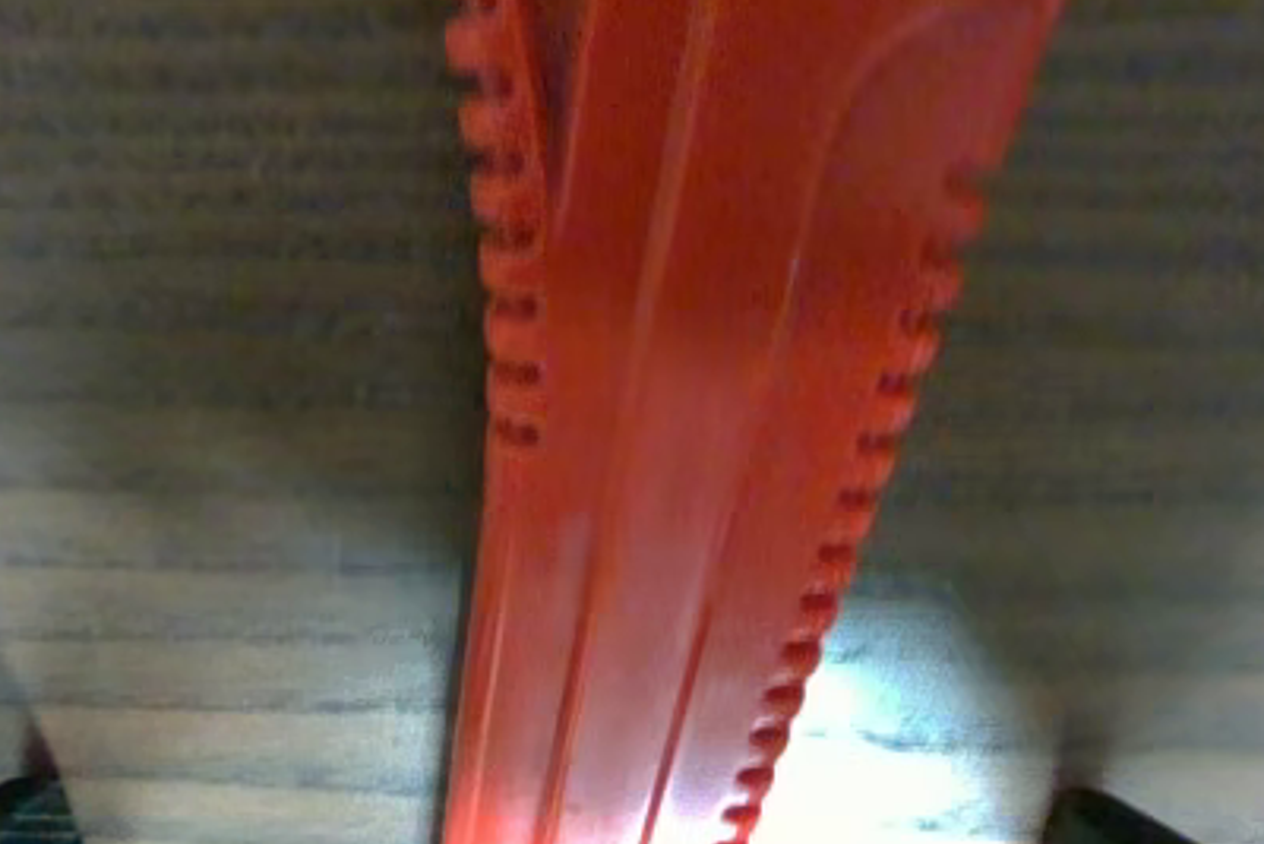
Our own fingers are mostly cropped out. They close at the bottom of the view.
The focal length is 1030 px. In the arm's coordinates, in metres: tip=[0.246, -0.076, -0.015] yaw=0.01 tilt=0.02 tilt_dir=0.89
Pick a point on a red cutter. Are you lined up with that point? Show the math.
Red cutter: at (747, 64)
Spot straight below the gripper: (544, 837)
Offset right in the picture ≈ 0.011 m
Offset up in the picture ≈ 0.068 m
Picture right, in the arm's axes = (cos(yaw), sin(yaw)) = (cos(0.01), sin(0.01)) = (1.000, 0.010)
Picture up, in the arm's axes = (-sin(yaw), cos(yaw)) = (-0.010, 1.000)
Move = offset right × picture right + offset up × picture up = 0.011 × (1.000, 0.010) + 0.068 × (-0.010, 1.000) = (0.010, 0.068) m
New position = tip + move = (0.246, -0.076) + (0.010, 0.068) = (0.256, -0.008) m
Distance to move = √(0.010² + 0.068²) = 0.069 m
Lined up (within 0.02 m)? 0.069 ≥ 0.02, so no
